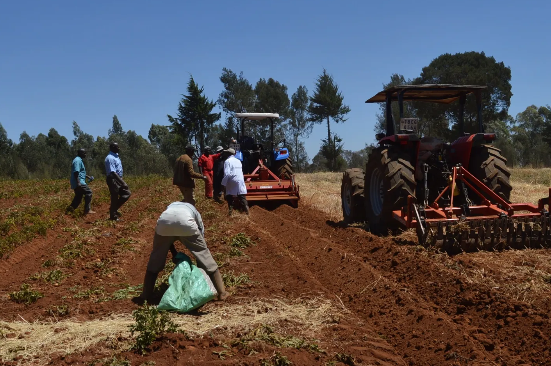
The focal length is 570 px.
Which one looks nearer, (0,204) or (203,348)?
(203,348)

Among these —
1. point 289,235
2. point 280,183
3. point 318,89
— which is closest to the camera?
point 289,235

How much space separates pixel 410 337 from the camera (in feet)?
15.9

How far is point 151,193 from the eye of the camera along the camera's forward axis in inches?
823

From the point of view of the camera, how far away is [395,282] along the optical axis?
6.43 metres

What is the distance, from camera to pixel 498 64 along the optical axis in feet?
148

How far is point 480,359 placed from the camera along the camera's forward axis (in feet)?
14.0

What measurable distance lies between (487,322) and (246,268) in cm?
332

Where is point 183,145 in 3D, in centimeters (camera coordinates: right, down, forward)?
(-707, -286, 4326)

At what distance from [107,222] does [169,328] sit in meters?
7.92

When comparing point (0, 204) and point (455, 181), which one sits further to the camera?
point (0, 204)

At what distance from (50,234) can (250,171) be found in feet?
19.9

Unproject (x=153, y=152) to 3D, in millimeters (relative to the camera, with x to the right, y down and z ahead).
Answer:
(-8931, -2241, 41041)

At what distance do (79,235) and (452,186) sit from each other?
22.1 feet

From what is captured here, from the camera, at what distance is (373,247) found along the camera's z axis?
8125 millimetres

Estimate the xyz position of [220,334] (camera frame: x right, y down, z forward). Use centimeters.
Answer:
(-47, 128, 482)

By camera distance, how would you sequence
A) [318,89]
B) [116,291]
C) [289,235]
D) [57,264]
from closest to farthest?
[116,291]
[57,264]
[289,235]
[318,89]

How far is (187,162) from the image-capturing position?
33.3 feet

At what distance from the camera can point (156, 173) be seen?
3928cm

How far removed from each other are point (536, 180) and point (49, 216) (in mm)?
18133

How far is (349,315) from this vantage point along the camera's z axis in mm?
5449

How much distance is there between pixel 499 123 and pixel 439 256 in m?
43.0
